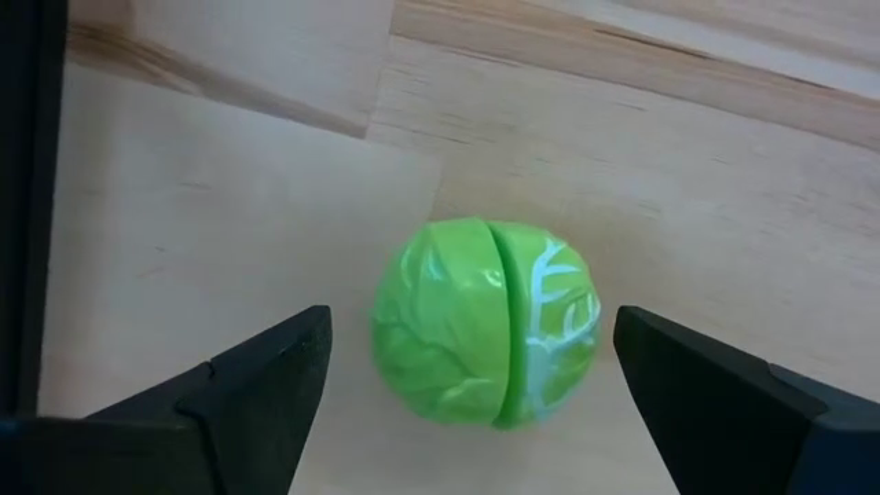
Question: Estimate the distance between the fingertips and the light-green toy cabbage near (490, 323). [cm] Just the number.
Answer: 1.7

